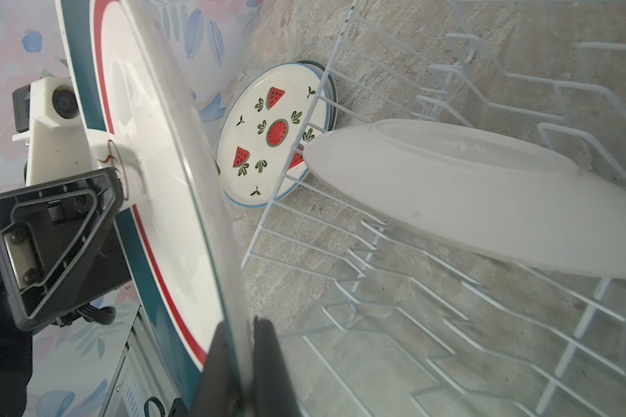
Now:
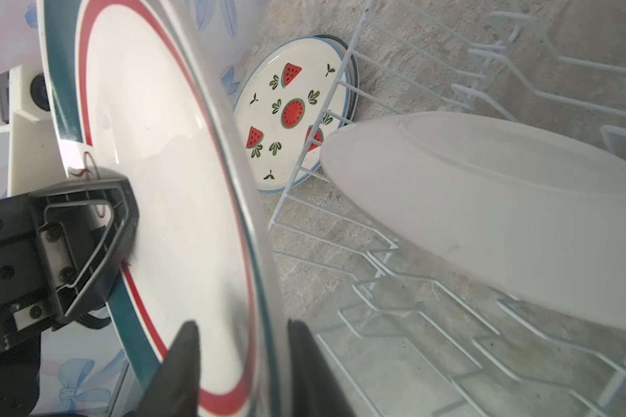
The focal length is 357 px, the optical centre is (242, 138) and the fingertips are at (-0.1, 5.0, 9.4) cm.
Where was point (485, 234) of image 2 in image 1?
[442, 202]
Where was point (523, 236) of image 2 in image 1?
[472, 202]
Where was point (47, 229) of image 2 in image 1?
[56, 217]
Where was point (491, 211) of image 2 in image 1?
[447, 185]
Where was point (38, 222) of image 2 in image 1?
[48, 211]
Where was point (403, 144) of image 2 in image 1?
[375, 139]
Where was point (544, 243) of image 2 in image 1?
[489, 207]
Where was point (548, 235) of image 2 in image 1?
[492, 201]
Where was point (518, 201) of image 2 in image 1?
[468, 177]
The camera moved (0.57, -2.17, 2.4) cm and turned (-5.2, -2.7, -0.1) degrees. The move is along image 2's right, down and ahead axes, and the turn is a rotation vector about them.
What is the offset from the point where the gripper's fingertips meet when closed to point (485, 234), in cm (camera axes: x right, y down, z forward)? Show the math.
Match in image 1: (442, 202)
Lens distortion: small
With the camera's turn undone = (442, 202) rotated by (5.2, 2.7, 0.1) degrees = (462, 171)
Parallax in y = 171 - 234 = -63 px
Pixels from centre = 171 - 138 = 33 px
Depth = (focal length * move down - pixels from centre * move ahead) / parallax = (357 * (-2.17) - 33 * 2.4) / (-63) = (-774.69 - 79.2) / (-63) = -853.89 / (-63) = 13.6 cm
Right of the camera ≈ 9.3 cm
Down from the camera ≈ 3.5 cm
From the fingertips = (right, down, depth) - fingertips = (9.3, 3.5, 13.6) - (-0.1, 5.0, 9.4) = (9.4, -1.5, 4.2) cm
Between the fingers? no
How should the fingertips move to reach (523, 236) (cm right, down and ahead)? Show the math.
Match in image 1: (472, 202)
Lens distortion: small
With the camera's turn undone = (472, 202) rotated by (5.2, 2.7, 0.1) degrees = (493, 171)
Parallax in y = 171 - 236 = -65 px
Pixels from centre = 171 - 138 = 33 px
Depth = (focal length * move down - pixels from centre * move ahead) / parallax = (357 * (-2.17) - 33 * 2.4) / (-65) = (-774.69 - 79.2) / (-65) = -853.89 / (-65) = 13.1 cm
Right of the camera ≈ 10.4 cm
Down from the camera ≈ 3.4 cm
From the fingertips = (right, down, depth) - fingertips = (10.4, 3.4, 13.1) - (-0.1, 5.0, 9.4) = (10.5, -1.6, 3.7) cm
Between the fingers? no
